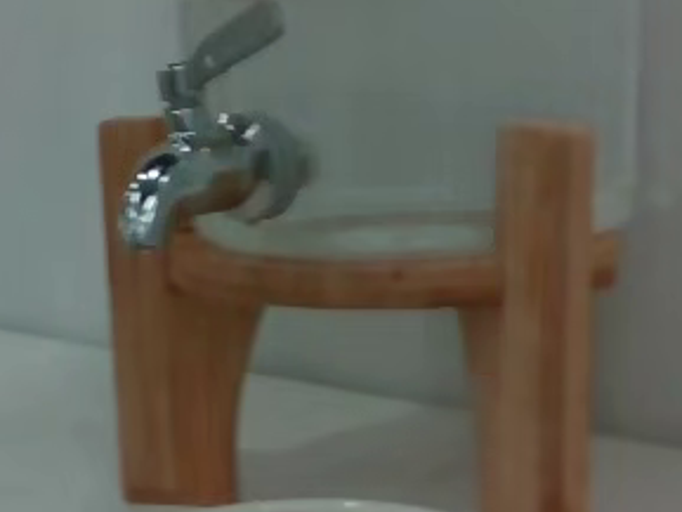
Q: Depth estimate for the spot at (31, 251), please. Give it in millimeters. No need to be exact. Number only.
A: 815
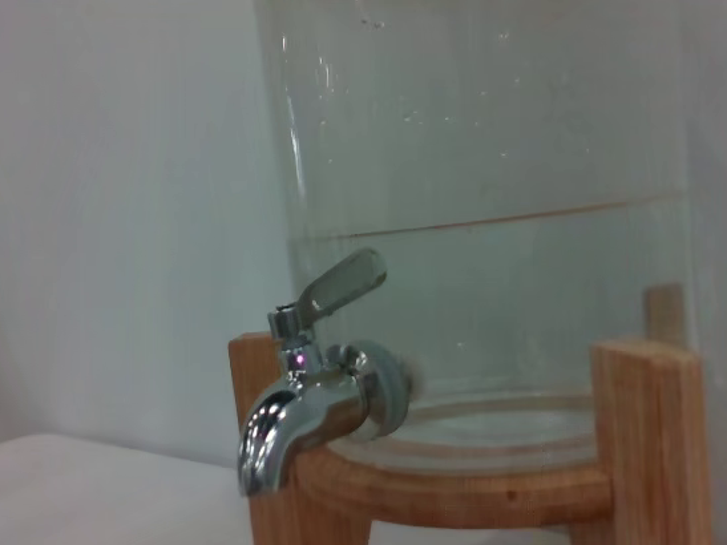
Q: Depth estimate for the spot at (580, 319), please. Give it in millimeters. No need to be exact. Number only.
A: 259
